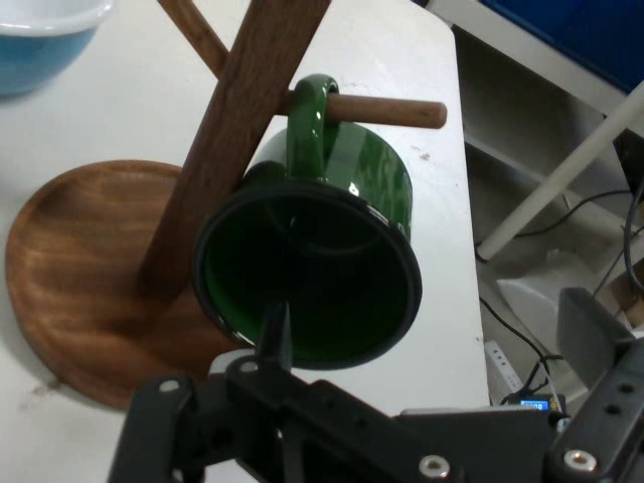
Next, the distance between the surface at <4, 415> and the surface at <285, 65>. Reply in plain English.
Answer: A straight line from the surface at <4, 415> to the surface at <285, 65> would be 18.7 cm long.
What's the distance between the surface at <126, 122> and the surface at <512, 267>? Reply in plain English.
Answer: As the crow flies, the surface at <126, 122> to the surface at <512, 267> is 123.9 cm.
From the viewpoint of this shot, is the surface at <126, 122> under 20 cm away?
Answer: nope
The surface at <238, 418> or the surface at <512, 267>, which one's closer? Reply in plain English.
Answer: Checking the surface at <512, 267> against the surface at <238, 418>, the one with less depth is the surface at <238, 418>.
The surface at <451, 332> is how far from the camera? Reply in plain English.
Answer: Looking through the camera, the surface at <451, 332> is about 42.0 cm away.
